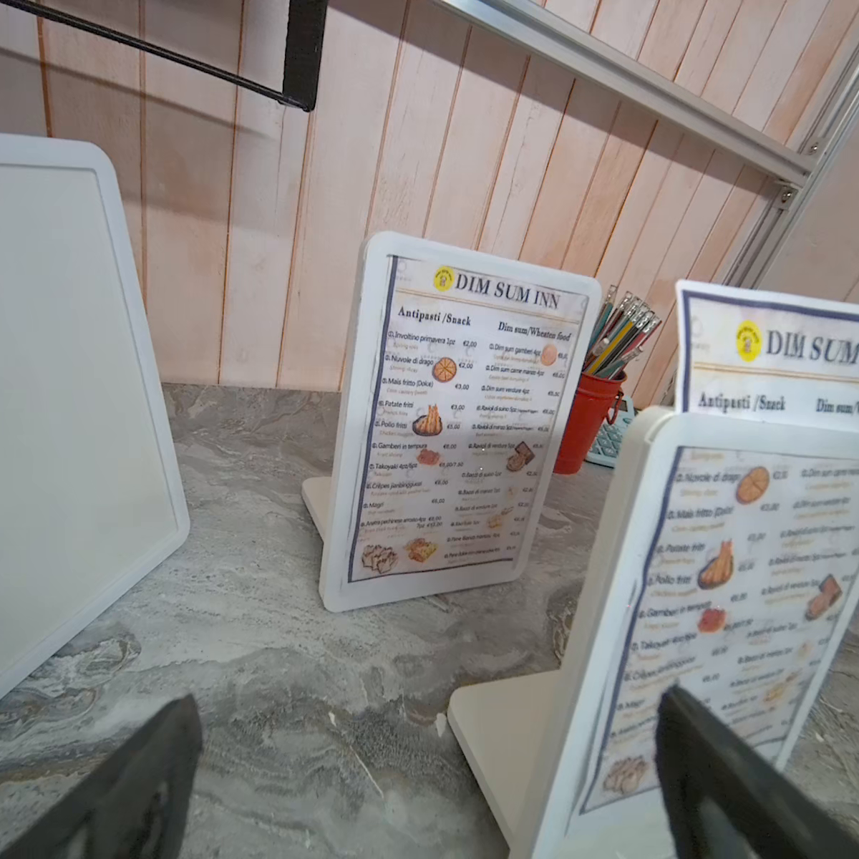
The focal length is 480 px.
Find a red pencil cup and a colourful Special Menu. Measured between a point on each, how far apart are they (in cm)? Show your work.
Red pencil cup: at (598, 398), depth ≈ 49.0 cm
Colourful Special Menu: at (479, 335), depth ≈ 27.0 cm
Offset across the image ≈ 14.7 cm
Depth offset = 49.0 - 27.0 = 22.0 cm
Straight-line distance = √(offset across the image² + depth offset²) = √(14.7² + 22.0²) = 26.5 cm
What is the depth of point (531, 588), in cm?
38.2
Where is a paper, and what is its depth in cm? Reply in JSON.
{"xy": [775, 362], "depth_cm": 14.5}
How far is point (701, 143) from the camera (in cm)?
64.3
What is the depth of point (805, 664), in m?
0.216
